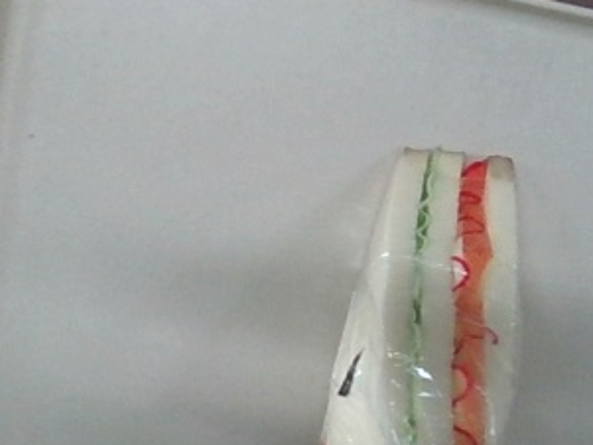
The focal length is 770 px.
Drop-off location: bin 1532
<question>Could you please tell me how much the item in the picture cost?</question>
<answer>Sorry, the photo can't show that.</answer>
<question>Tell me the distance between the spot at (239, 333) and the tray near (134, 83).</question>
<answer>Around 11.8 cm</answer>
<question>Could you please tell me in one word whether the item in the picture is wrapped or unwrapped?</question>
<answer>Wrapped</answer>
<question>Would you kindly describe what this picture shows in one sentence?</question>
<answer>A sandwich-like item with white, green and red-orange layers, in clear plastic, lies on a plain pale grey surface.</answer>
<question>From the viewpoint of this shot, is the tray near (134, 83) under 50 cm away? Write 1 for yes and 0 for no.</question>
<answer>1</answer>
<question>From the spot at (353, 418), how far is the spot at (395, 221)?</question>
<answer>Around 7.3 cm</answer>
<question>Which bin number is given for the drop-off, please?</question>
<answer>Bin 1532</answer>
